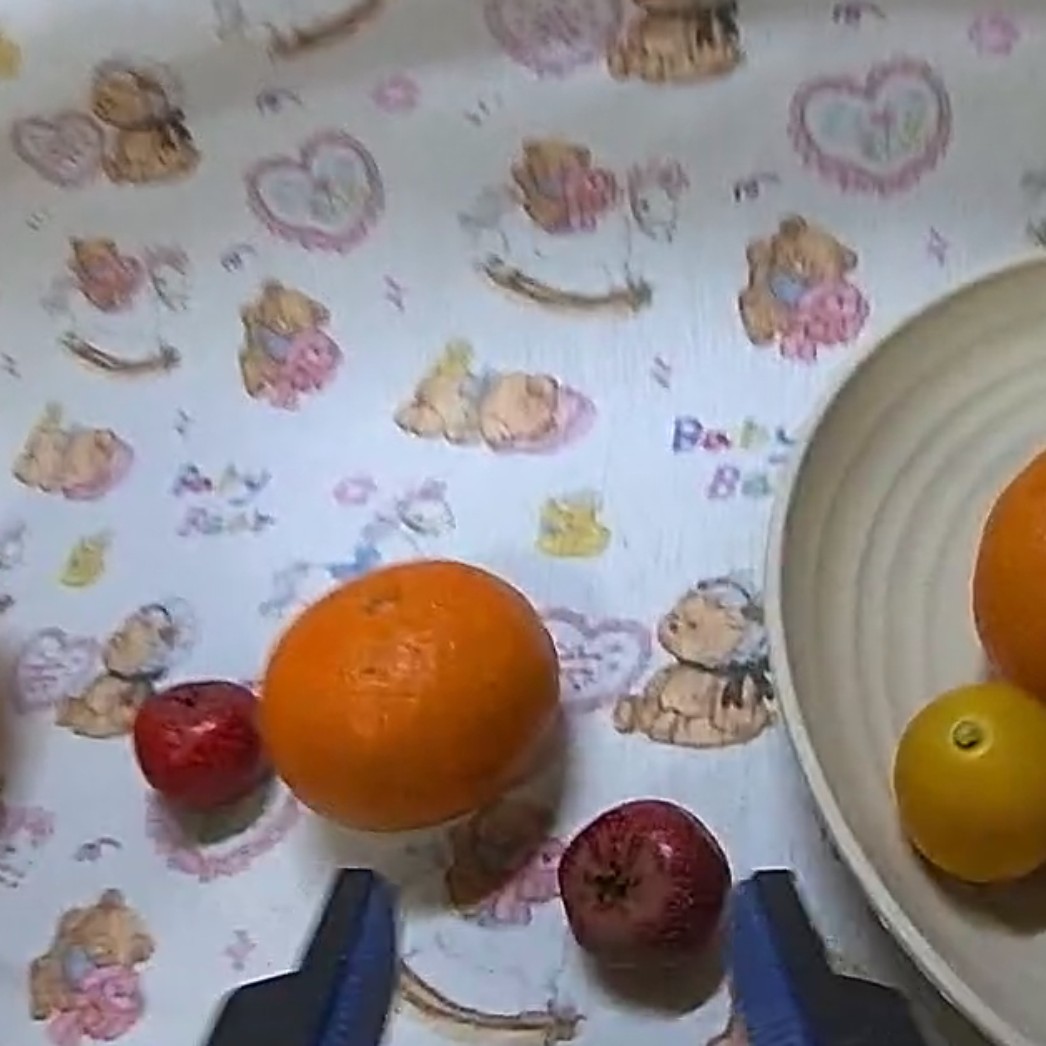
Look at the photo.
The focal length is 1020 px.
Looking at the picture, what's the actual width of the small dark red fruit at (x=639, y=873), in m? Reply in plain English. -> The small dark red fruit at (x=639, y=873) measures 0.025 m across.
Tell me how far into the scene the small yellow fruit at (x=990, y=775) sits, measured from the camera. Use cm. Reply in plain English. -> Seen from the camera, the small yellow fruit at (x=990, y=775) lies at a depth of 12.7 cm.
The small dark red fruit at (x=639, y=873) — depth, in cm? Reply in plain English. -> Relative to the camera, the small dark red fruit at (x=639, y=873) sits at a depth of 14.3 cm.
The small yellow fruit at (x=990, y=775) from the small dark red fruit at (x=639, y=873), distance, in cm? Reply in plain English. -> distance from the small yellow fruit at (x=990, y=775) to the small dark red fruit at (x=639, y=873) is roughly 5.1 cm
